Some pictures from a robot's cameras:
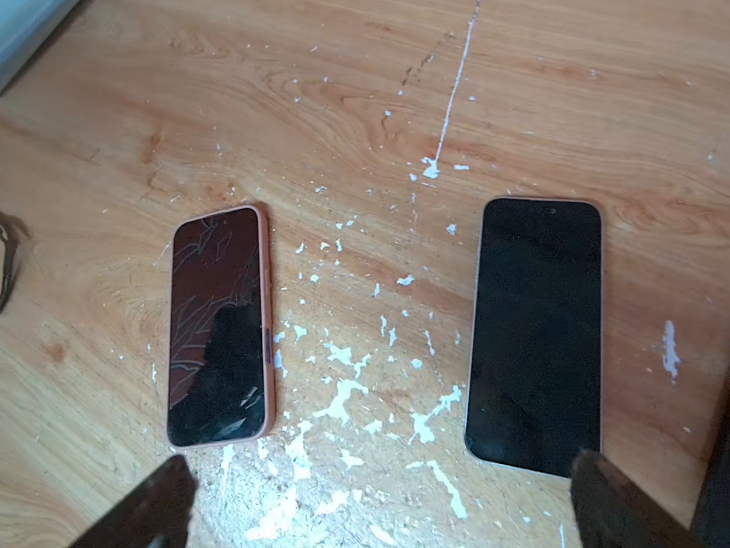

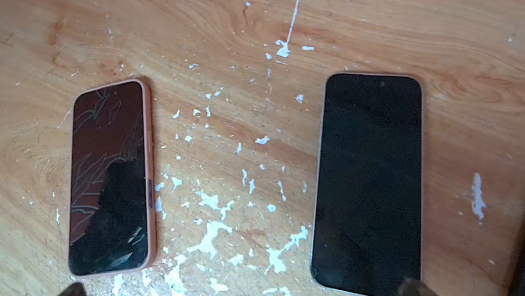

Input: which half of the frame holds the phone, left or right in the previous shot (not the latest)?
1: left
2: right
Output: 2
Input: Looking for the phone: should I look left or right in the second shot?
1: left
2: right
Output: 2
